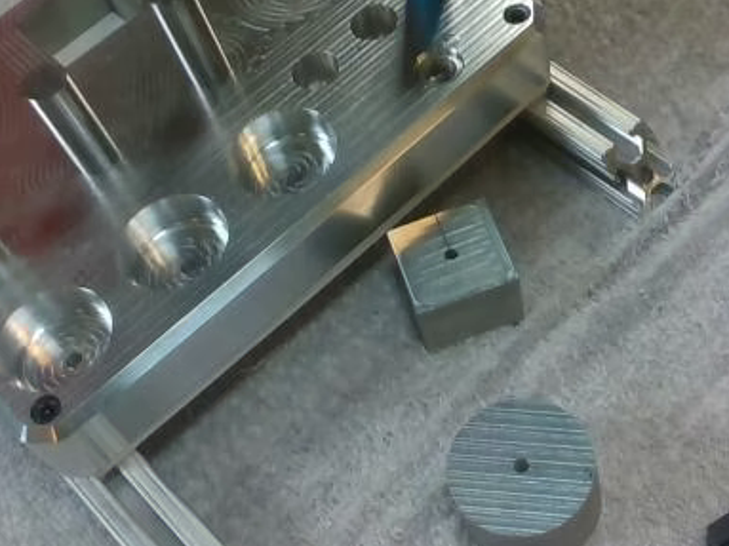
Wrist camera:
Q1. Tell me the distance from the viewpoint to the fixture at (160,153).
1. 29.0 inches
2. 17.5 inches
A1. 2. 17.5 inches

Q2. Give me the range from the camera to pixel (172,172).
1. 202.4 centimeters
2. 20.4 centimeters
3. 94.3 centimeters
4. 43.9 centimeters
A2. 4. 43.9 centimeters

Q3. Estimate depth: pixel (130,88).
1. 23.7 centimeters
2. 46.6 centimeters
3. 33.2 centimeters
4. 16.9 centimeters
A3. 2. 46.6 centimeters

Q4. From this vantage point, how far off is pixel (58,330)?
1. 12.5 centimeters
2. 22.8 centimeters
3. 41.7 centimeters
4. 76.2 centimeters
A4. 3. 41.7 centimeters

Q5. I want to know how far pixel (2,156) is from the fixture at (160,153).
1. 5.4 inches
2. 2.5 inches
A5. 2. 2.5 inches

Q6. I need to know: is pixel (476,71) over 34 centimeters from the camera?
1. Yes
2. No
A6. 1. Yes

